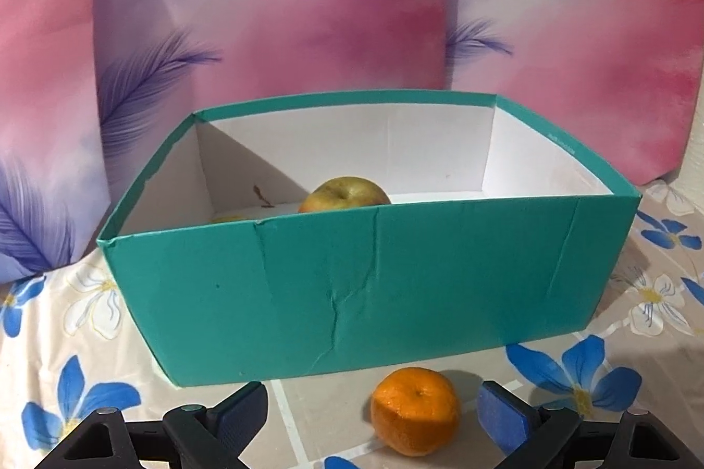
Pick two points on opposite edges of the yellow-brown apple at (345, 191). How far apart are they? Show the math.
True span ~ 5.3 cm
Edges: (307, 196), (381, 188)
Span in the image = sqrt((381 - 307)**2 + (196 - 188)**2) = 74 px
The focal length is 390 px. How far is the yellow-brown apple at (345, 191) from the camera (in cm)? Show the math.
Depth = focal length * true span / span in the image = 390 * 5.3 / 74 = 27.9 cm
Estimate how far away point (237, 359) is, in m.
0.200
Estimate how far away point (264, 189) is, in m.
0.349
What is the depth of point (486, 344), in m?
0.232
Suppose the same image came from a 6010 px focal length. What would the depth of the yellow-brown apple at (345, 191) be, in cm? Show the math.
Depth = focal length * true span / span in the image = 6010 * 5.3 / 74 = 430.4 cm
